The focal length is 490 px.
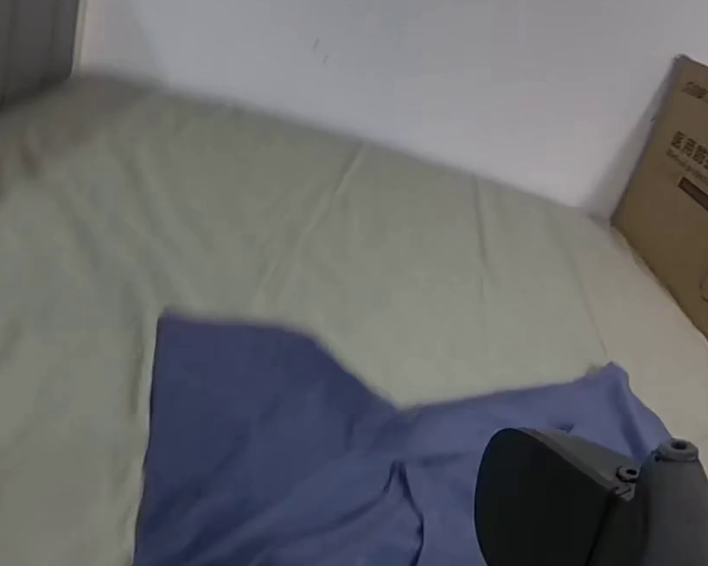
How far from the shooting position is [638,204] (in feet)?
3.973

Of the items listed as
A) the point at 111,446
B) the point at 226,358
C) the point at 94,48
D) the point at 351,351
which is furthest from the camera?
the point at 94,48

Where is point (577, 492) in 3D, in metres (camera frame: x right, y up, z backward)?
(0.037, -0.034, -0.072)

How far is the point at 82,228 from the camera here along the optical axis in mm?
512

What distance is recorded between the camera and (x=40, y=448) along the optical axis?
301 mm

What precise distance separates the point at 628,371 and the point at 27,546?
753 millimetres

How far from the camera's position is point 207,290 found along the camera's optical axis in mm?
515

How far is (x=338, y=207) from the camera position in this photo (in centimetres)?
78.7

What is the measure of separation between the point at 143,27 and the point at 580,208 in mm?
1235

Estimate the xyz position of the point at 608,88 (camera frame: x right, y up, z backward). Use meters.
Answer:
(0.680, 0.449, -1.112)

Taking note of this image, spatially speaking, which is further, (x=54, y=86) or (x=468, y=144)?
(x=468, y=144)

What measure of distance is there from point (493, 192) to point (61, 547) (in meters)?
1.083

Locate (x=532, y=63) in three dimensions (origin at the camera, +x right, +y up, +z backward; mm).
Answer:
(457, 495, -1072)

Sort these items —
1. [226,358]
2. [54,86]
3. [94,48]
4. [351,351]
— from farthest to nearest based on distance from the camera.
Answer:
1. [94,48]
2. [54,86]
3. [351,351]
4. [226,358]

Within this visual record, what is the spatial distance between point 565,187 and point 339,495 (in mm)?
1141

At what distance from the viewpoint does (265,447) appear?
0.379m

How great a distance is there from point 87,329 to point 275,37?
86.1 cm

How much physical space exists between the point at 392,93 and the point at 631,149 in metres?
0.696

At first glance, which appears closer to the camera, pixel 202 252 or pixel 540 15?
pixel 202 252

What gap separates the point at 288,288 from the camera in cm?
57.2

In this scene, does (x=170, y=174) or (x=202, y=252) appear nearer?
(x=202, y=252)

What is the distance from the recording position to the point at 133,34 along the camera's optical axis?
0.973m

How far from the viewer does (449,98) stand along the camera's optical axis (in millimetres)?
1115
